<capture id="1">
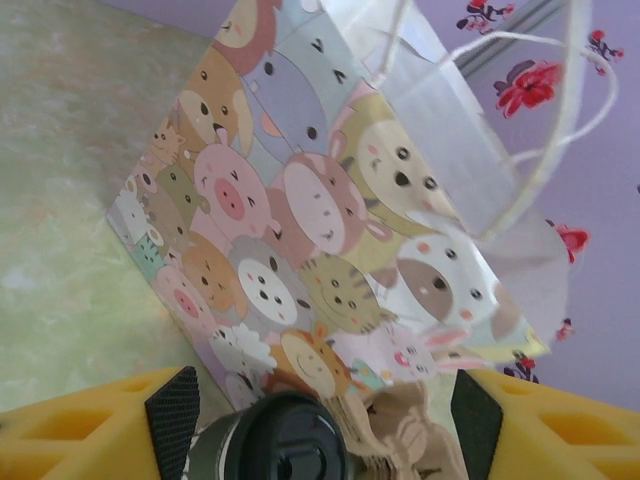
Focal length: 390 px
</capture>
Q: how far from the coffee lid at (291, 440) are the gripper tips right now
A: It's 16.6 cm.
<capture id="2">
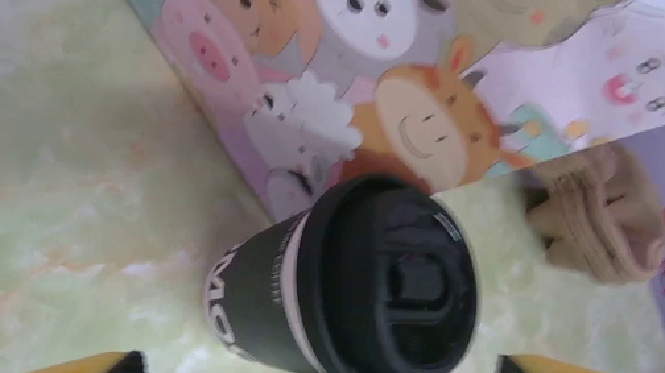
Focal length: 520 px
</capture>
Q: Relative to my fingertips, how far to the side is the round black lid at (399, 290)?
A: 2.8 cm to the right.
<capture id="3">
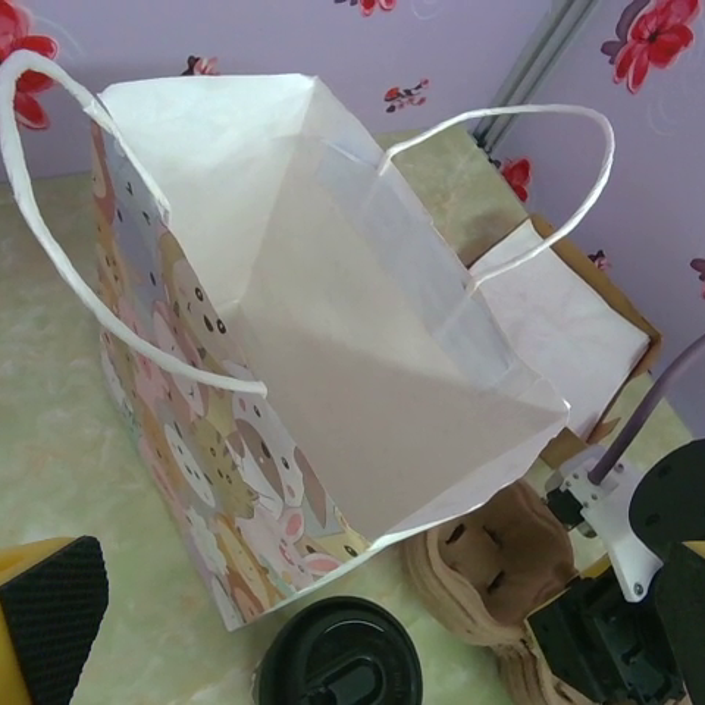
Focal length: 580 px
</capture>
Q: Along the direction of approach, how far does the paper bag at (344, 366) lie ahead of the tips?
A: About 25.5 cm along the axis.
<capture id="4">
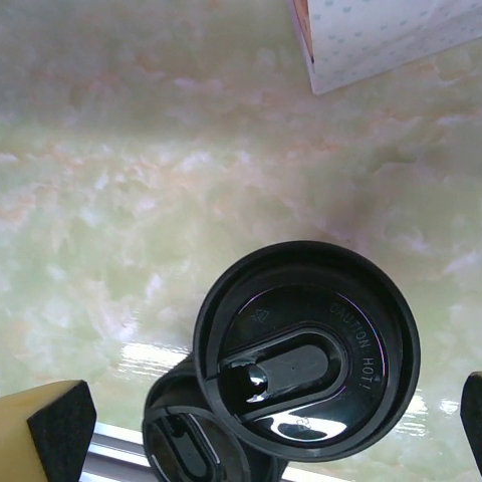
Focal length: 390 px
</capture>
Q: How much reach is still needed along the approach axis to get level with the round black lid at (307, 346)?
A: 4.2 cm along the approach axis.
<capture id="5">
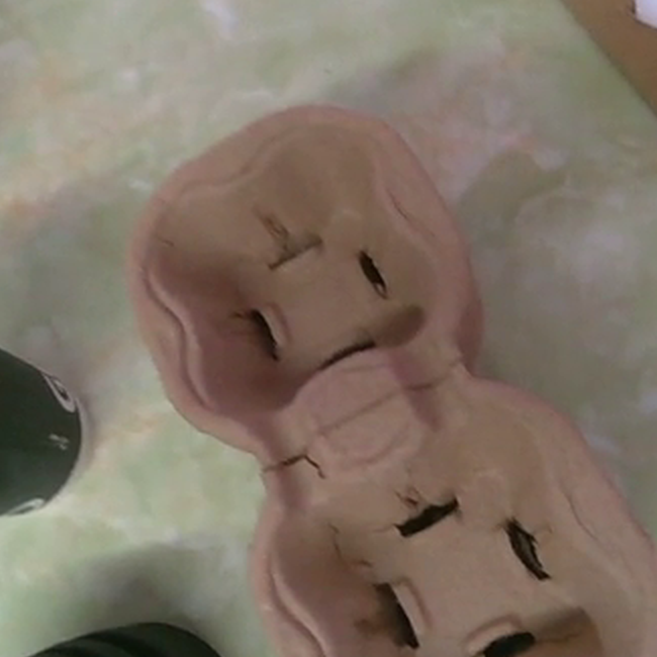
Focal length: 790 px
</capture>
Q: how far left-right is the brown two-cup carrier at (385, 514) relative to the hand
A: Maybe 1.0 cm to the right.
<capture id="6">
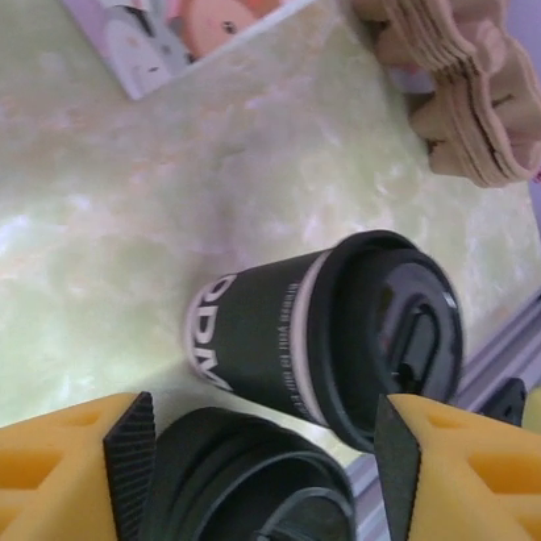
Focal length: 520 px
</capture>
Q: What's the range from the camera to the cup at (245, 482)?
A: Its depth is about 21.2 cm.
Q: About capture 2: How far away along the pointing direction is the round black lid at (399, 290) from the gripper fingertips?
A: 7.1 cm forward.
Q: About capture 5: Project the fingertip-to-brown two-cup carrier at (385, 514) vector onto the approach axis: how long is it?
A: Close to 13.9 cm.
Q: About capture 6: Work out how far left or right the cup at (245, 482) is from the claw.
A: Approximately 0.8 cm to the left.
